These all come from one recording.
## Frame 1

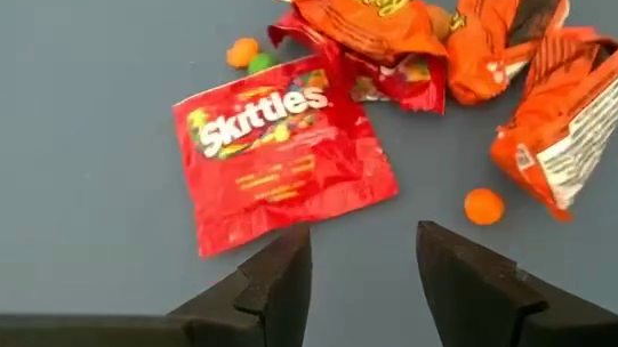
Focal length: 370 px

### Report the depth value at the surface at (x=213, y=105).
About 6.6 in

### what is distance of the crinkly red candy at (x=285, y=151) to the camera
About 6.0 in

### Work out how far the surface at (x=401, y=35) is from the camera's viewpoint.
About 5.3 in

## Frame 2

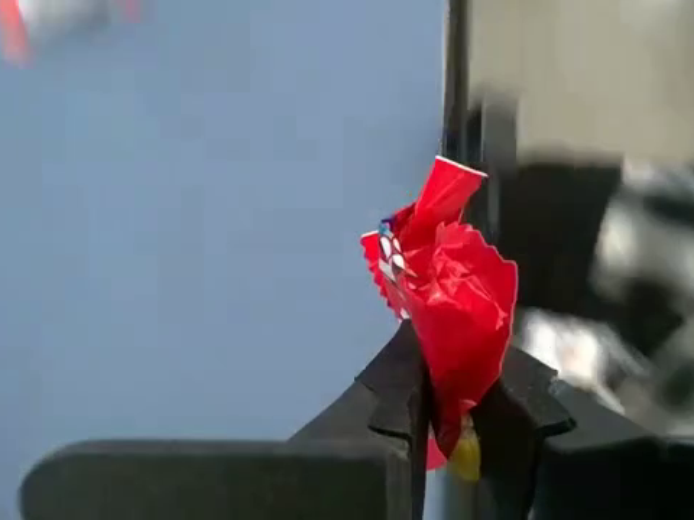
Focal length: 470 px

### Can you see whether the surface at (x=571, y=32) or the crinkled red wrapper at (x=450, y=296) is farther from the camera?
The surface at (x=571, y=32)

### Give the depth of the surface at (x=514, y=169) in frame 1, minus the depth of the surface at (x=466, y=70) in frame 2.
-8.7 in

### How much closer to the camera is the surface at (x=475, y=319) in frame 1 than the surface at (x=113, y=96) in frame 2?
7.9 in

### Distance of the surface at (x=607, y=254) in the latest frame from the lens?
About 23.2 in

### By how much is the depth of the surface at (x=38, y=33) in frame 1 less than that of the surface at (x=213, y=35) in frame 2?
3.1 in

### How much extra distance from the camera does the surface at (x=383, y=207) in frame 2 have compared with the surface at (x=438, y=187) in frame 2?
About 7.8 in

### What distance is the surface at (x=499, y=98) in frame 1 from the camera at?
About 5.8 in

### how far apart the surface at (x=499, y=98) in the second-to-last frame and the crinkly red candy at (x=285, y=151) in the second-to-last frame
About 3.6 in

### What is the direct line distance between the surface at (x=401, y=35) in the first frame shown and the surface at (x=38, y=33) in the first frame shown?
About 8.0 in

